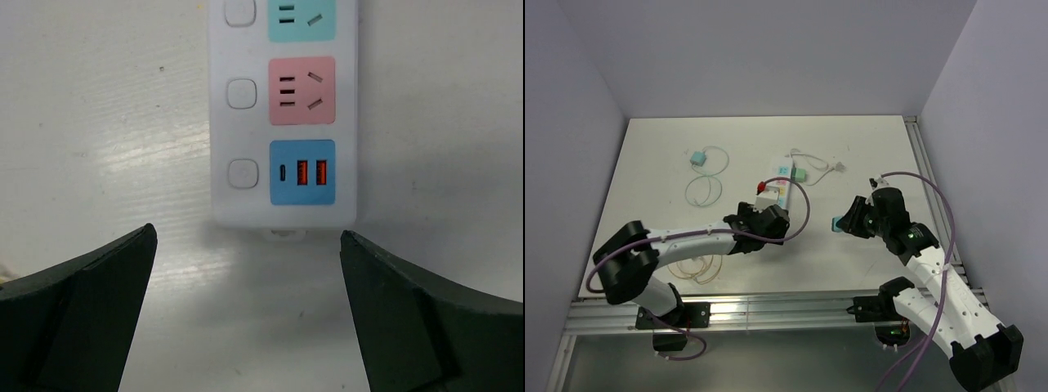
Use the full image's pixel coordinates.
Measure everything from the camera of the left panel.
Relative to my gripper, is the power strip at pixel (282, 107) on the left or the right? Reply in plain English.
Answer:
To center on the power strip at pixel (282, 107), the arm must translate right.
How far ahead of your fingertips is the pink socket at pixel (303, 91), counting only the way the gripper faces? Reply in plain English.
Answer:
The forward offset of the pink socket at pixel (303, 91) from the gripper's fingertips along the approach axis is 6.7 cm.
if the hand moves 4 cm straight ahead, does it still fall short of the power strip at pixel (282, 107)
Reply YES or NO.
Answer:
YES
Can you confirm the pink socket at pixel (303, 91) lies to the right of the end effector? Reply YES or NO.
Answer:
YES
